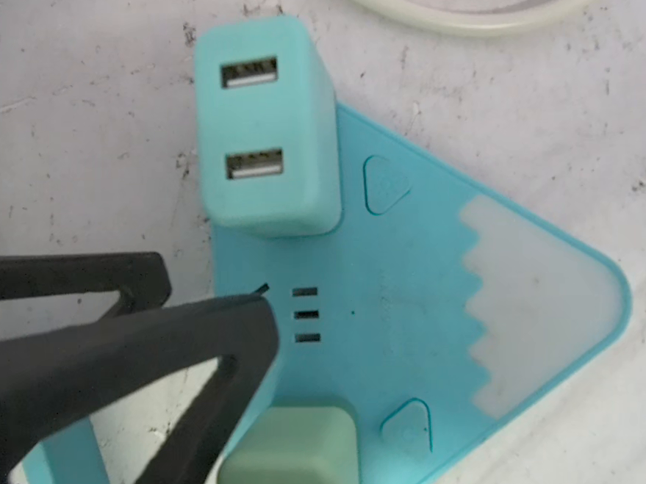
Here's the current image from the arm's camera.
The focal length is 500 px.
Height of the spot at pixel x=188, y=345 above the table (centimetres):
8.4
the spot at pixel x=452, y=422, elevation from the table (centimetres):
4.2
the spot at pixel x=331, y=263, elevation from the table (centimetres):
3.7
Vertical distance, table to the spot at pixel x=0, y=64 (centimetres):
0.0
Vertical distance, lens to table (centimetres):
18.1
